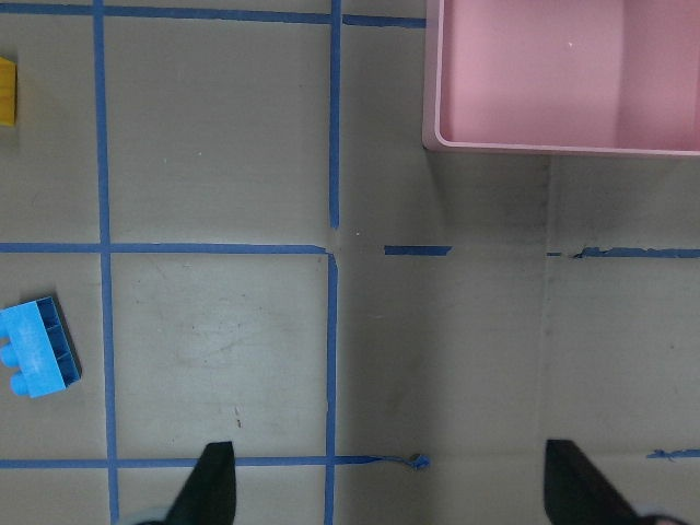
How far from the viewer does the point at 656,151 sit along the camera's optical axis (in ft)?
1.48

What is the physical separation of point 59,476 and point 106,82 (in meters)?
0.43

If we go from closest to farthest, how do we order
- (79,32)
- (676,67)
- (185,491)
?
1. (185,491)
2. (79,32)
3. (676,67)

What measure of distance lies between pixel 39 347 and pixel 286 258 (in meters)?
0.26

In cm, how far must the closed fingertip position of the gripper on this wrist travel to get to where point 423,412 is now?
43.4

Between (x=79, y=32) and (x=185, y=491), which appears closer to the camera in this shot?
(x=185, y=491)

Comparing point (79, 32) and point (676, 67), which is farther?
point (676, 67)

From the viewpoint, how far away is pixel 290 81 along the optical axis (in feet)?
1.73

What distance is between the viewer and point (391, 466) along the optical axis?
1.898ft

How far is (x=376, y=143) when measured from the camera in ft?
1.77

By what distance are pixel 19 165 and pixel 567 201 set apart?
0.58m

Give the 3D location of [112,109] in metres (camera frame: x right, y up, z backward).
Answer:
(-0.247, 0.159, -0.520)

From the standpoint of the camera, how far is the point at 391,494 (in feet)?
1.91

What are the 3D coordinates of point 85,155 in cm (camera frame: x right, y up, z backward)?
(-27.5, 11.2, -52.3)

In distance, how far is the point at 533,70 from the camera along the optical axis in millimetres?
540

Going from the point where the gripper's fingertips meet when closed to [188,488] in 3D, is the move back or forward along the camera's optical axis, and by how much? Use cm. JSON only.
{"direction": "back", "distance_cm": 4.1}

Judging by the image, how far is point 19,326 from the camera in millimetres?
506

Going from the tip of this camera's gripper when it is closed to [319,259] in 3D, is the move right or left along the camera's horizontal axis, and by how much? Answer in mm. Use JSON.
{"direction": "left", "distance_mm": 48}

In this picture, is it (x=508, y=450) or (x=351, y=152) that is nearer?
(x=351, y=152)

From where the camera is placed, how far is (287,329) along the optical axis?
555mm

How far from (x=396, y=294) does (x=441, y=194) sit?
0.394 ft

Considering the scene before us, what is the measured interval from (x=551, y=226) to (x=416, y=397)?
0.797 ft

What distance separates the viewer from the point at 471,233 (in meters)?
0.56

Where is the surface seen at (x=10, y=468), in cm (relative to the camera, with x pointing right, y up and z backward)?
(-37.5, -22.3, -55.2)

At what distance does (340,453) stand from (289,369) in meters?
0.11

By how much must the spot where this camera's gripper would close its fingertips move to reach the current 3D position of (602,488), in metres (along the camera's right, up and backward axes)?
(0.045, 0.006, 0.043)

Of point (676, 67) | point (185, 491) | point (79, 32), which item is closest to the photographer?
point (185, 491)
